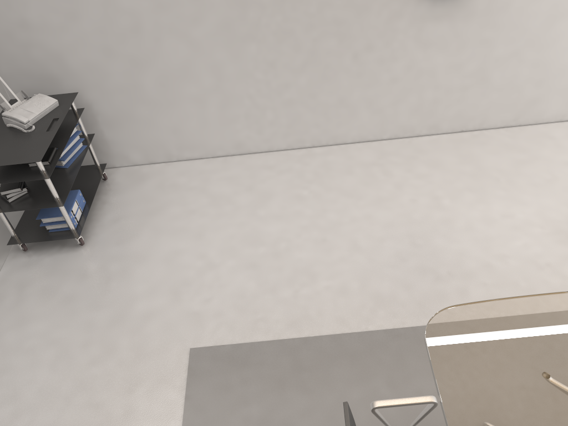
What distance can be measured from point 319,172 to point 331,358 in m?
1.87

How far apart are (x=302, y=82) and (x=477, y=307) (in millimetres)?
2595

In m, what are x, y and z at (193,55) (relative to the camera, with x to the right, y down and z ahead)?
(-0.74, -1.29, 4.01)

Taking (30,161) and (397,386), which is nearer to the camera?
(397,386)

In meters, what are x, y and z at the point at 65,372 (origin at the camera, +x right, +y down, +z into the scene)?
(-1.36, 0.99, 3.06)

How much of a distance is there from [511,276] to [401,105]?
6.05ft

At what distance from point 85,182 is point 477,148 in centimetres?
350

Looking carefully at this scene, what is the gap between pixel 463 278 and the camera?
11.0 ft

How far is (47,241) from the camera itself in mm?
3786

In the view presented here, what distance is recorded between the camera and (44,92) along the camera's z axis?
13.6 ft

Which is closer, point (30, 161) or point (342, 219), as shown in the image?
point (30, 161)

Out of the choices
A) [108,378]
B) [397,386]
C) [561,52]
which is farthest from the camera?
[561,52]

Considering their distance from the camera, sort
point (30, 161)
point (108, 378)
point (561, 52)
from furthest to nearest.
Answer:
point (561, 52), point (30, 161), point (108, 378)

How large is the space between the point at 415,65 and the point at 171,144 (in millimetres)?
2282

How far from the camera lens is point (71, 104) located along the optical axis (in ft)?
13.2

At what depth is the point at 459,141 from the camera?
454cm

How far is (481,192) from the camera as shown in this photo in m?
3.98

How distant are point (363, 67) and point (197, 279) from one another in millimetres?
2237

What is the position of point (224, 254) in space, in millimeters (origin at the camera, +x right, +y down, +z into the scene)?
(-449, 315, 3706)

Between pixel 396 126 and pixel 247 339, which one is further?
pixel 396 126

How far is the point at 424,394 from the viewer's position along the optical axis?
9.02 feet

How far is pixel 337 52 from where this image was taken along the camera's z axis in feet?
13.4

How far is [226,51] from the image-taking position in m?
4.01
